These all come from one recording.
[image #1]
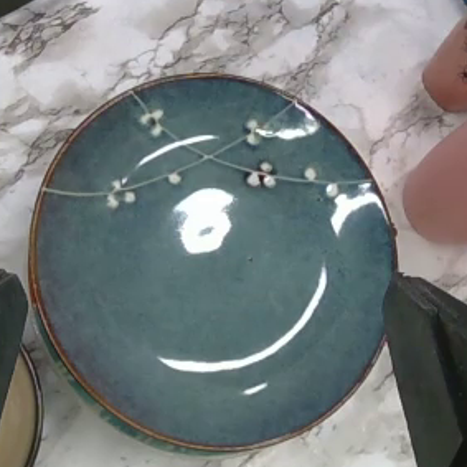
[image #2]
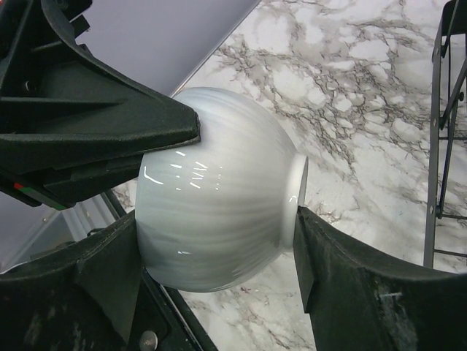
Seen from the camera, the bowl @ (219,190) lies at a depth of 11.8 centimetres.
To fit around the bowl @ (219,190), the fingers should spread 7.2 centimetres.
